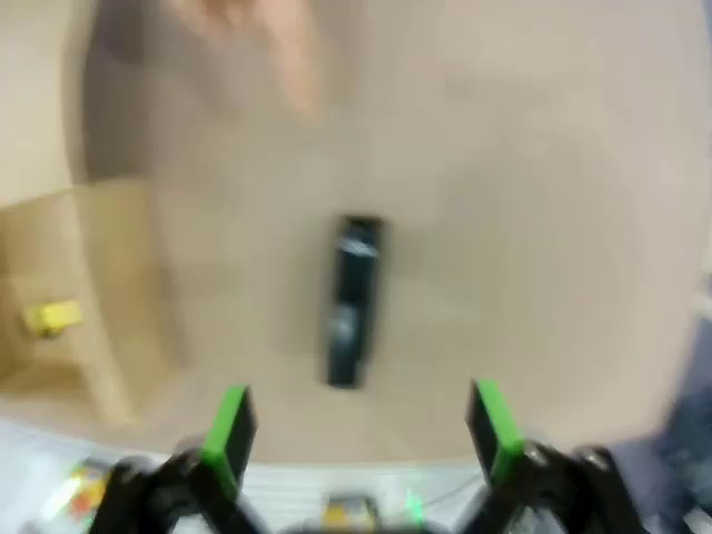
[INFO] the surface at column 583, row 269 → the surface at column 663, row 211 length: 9.1 cm
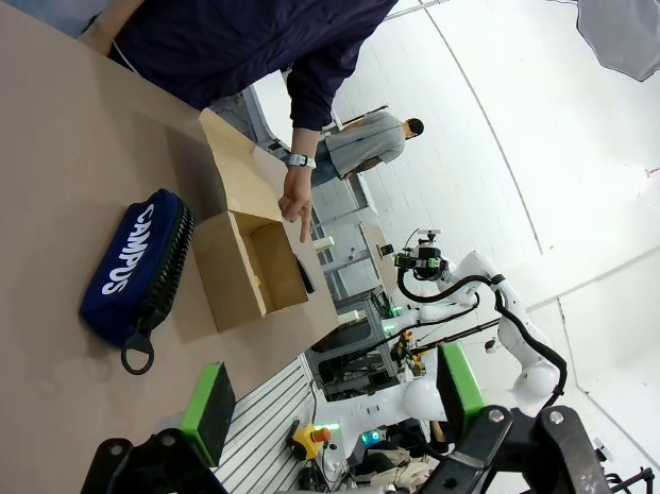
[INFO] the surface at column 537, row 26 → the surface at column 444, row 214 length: 263.1 cm
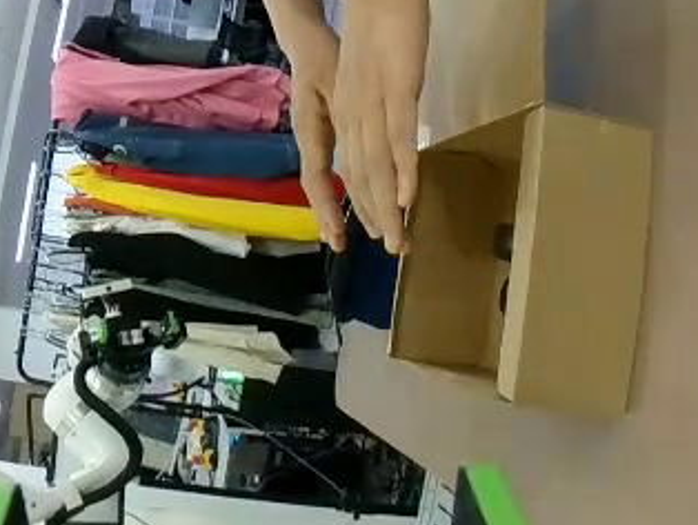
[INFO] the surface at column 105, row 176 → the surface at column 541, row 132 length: 175.4 cm
